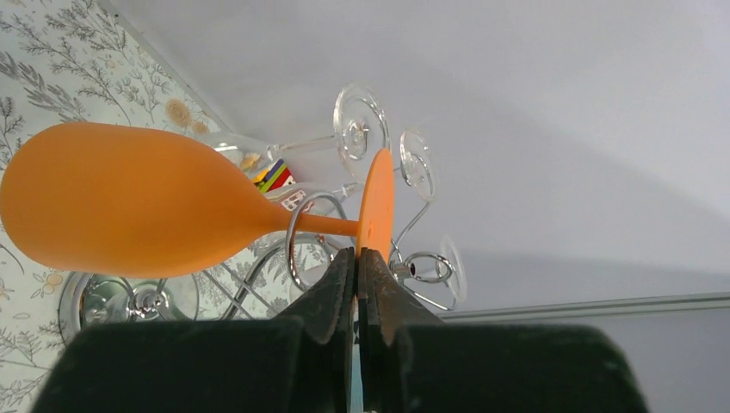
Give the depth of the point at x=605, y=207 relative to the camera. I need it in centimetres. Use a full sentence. The point at x=605, y=207 has a depth from the camera of 65.5 cm.
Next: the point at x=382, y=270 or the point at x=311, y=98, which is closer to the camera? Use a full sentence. Between the point at x=382, y=270 and the point at x=311, y=98, the one that comes first in depth is the point at x=382, y=270.
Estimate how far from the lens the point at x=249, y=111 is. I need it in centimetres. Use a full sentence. The range from the camera to the point at x=249, y=111 is 58.6 cm.
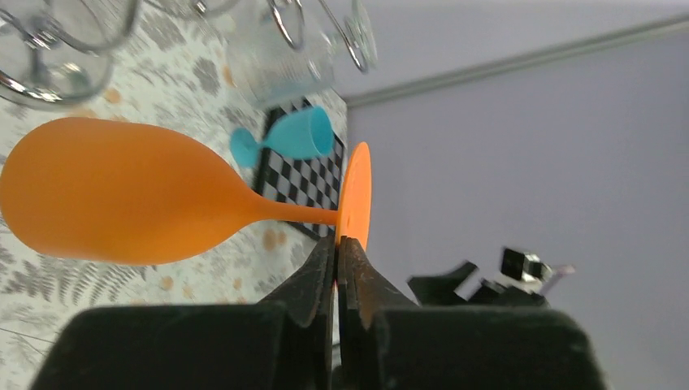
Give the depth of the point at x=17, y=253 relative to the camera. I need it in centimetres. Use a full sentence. The point at x=17, y=253 has a depth from the camera of 33.3 cm.
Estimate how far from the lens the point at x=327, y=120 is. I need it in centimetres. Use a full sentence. The range from the camera to the point at x=327, y=120 is 61.1 cm.
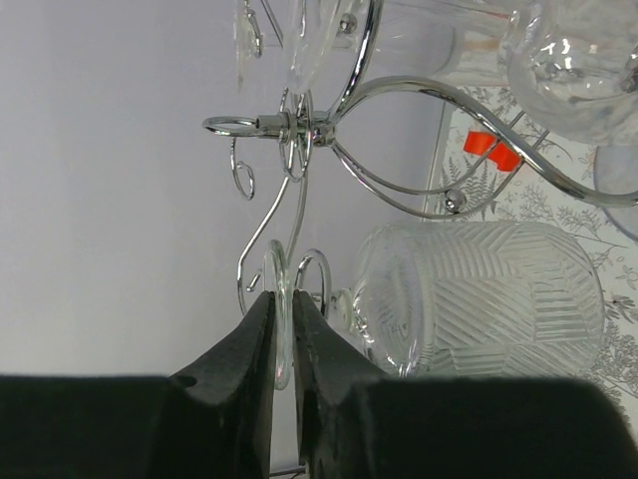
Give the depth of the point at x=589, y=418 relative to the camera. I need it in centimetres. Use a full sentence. The point at x=589, y=418 has a depth from the camera of 3.3 cm.
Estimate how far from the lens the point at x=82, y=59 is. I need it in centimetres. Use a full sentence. The range from the camera to the point at x=82, y=59 is 52.9 cm.
